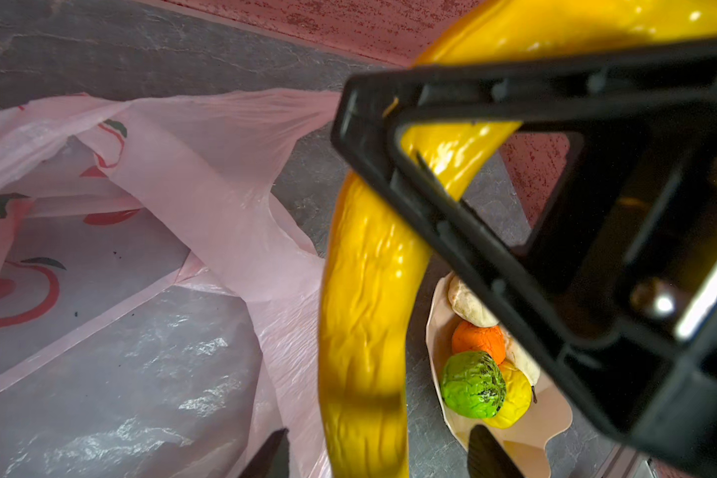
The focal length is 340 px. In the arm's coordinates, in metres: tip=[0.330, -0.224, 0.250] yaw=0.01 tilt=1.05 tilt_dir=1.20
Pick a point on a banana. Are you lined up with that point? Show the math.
Banana: at (365, 345)
Going straight down, the gripper lands at: (376, 448)
Offset right in the image ≈ -0.015 m
Offset up in the image ≈ 0.022 m
Image right, in the arm's axes = (cos(yaw), sin(yaw)) = (cos(0.01), sin(0.01)) = (1.000, 0.010)
Image up, in the arm's axes = (-sin(yaw), cos(yaw)) = (-0.010, 1.000)
Move = offset right × image right + offset up × image up = -0.015 × (1.000, 0.010) + 0.022 × (-0.010, 1.000) = (-0.015, 0.022) m
Target = tip + move = (0.330, -0.224) + (-0.015, 0.022) = (0.315, -0.202) m
Length of the move = √((-0.015)² + 0.022²) = 0.027 m
Lined up (within 0.02 m)? 0.027 ≥ 0.02, so no
